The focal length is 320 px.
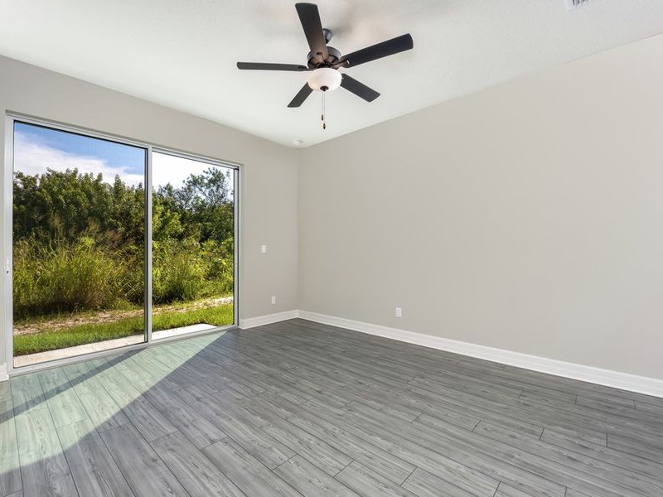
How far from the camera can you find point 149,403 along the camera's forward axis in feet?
7.87

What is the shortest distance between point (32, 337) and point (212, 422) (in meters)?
2.32

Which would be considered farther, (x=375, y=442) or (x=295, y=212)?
(x=295, y=212)

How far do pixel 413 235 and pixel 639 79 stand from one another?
7.83 ft

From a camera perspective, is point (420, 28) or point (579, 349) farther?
point (579, 349)

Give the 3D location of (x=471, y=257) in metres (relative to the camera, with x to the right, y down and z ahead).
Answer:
(1.56, 0.10, 3.53)

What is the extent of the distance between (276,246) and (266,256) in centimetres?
25

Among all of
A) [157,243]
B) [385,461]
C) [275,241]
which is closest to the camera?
[385,461]

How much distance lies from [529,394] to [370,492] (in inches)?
69.2

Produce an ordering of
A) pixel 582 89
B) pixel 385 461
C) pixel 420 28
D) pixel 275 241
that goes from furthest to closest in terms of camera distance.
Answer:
pixel 275 241 → pixel 582 89 → pixel 420 28 → pixel 385 461

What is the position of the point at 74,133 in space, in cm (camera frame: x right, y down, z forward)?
(-270, -120, 327)

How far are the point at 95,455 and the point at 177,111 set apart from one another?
3654 mm

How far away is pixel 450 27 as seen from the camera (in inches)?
95.9

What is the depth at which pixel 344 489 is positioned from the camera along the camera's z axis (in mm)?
1582

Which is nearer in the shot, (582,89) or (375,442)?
(375,442)

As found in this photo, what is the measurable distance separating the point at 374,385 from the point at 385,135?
10.3 ft

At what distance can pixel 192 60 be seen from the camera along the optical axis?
2.84 m

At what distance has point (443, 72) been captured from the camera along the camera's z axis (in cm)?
306

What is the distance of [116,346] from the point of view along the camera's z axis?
356 centimetres

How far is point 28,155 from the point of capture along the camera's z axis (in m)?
3.01

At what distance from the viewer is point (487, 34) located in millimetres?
2511

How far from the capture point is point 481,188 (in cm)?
347

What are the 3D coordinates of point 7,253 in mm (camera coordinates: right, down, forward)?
(-2963, 49, 2854)
